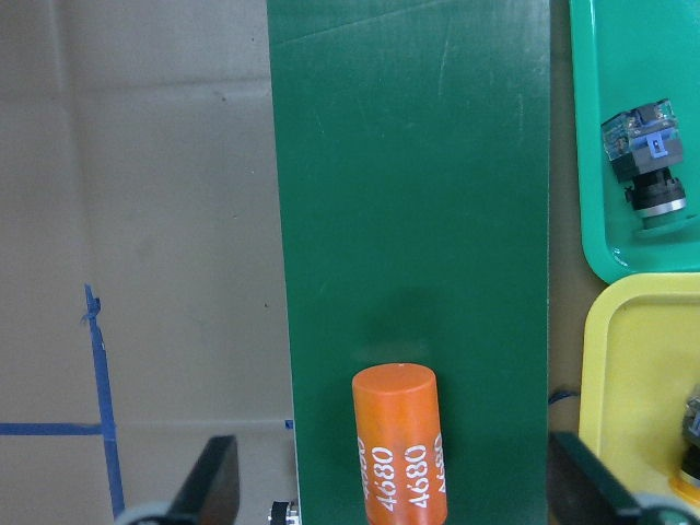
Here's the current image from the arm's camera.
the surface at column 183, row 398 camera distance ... 38.2 centimeters
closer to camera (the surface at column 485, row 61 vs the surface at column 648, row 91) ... the surface at column 485, row 61
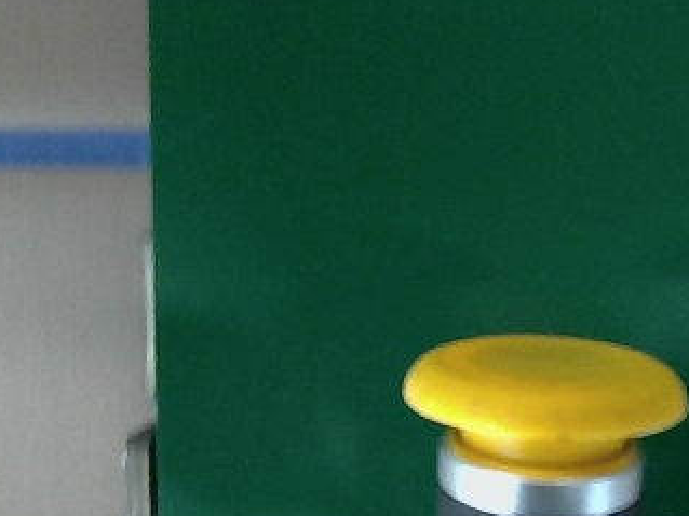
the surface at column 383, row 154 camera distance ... 19.2 centimeters
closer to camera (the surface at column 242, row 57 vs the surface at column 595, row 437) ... the surface at column 595, row 437
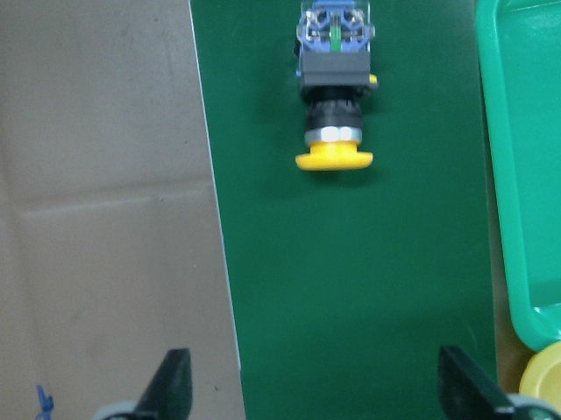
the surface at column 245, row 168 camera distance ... 21.7 centimeters
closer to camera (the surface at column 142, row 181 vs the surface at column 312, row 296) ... the surface at column 312, row 296
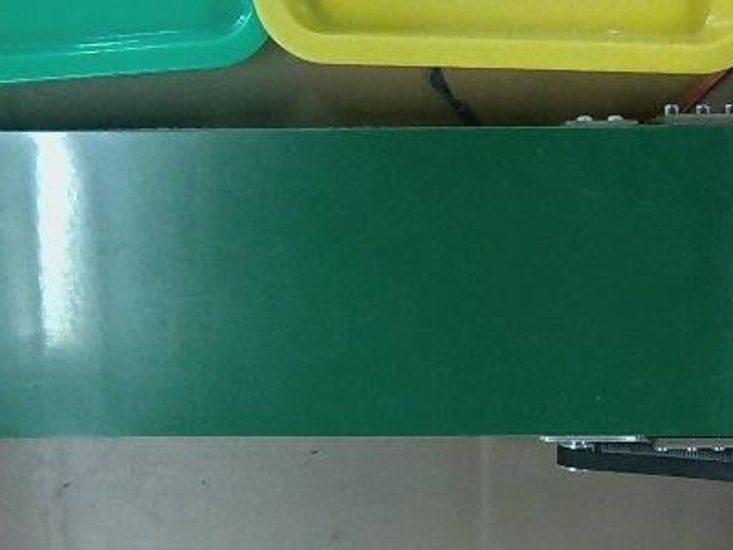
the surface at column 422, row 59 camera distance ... 43.4 centimeters
